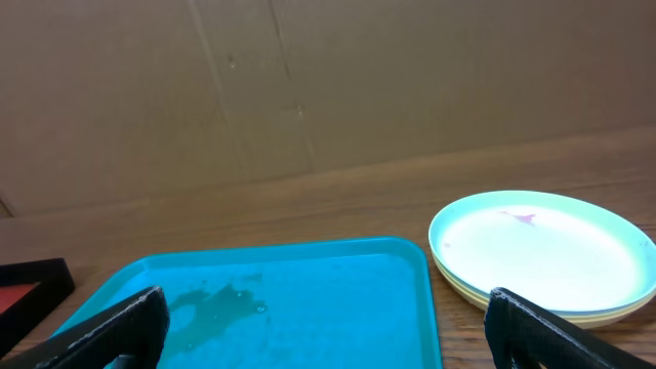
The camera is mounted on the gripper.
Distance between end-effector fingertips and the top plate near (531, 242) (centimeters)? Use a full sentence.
Distance from the claw tips to the top plate near (531, 242) is estimated at 32.9 centimeters.
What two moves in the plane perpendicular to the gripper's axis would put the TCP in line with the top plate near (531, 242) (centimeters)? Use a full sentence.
The alignment correction needed for the top plate near (531, 242) in the end effector's frame is 21.3 centimeters to the right and 12.7 centimeters down.
